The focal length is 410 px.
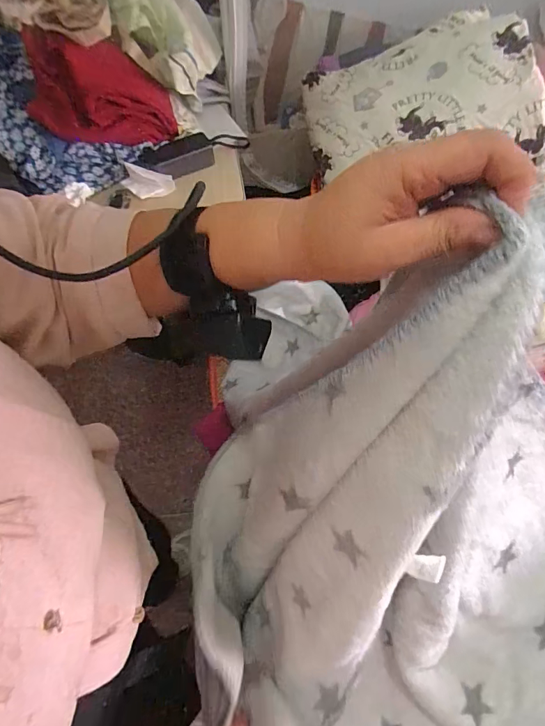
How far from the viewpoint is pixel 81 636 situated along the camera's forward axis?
10.45 inches

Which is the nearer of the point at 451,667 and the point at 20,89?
the point at 451,667

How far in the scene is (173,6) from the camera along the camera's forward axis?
801mm

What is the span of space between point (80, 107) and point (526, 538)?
97.5cm

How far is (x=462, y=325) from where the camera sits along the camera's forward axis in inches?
8.06

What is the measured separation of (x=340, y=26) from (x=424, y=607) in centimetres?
126.1

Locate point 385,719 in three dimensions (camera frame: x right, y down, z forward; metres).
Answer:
(0.141, 0.441, 0.546)

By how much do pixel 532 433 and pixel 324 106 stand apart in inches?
30.07

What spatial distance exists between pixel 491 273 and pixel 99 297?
254 mm

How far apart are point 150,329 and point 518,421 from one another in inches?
14.49

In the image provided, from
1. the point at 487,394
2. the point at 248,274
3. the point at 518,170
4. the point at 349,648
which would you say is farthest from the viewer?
the point at 349,648

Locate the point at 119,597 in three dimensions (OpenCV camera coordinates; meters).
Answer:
(-0.117, 0.178, 0.336)

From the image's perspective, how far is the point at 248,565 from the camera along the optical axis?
497 mm

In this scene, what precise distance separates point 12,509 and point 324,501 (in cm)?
22.3

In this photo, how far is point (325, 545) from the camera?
0.370 meters

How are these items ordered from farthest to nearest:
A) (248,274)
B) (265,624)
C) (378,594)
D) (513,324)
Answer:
(265,624) > (378,594) > (248,274) > (513,324)

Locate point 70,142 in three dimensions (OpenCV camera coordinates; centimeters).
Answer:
(-37.6, -41.3, 75.8)

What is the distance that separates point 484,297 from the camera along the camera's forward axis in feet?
0.624

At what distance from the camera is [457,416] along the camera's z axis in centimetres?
22.8

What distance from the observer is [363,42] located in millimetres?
1048

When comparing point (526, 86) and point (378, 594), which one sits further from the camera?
point (526, 86)

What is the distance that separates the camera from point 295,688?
47.9cm

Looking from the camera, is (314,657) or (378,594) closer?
(378,594)
